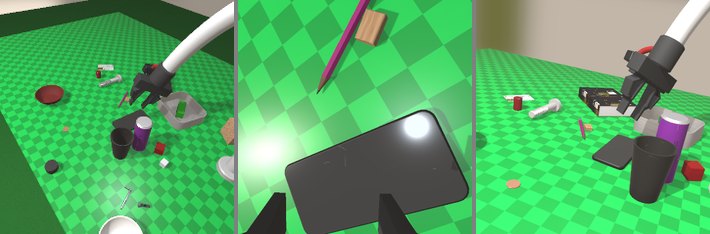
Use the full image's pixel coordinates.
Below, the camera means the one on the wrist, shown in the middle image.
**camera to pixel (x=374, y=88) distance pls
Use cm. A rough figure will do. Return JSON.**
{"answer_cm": 19}

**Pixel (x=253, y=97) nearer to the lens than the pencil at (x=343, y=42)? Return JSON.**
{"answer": false}

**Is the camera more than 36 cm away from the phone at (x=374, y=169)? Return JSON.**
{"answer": false}

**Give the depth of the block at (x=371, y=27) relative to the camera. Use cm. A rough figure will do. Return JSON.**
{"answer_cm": 18}

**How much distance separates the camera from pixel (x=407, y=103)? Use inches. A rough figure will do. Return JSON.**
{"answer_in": 7}

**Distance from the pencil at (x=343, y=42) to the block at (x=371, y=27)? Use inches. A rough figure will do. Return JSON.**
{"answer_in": 1}

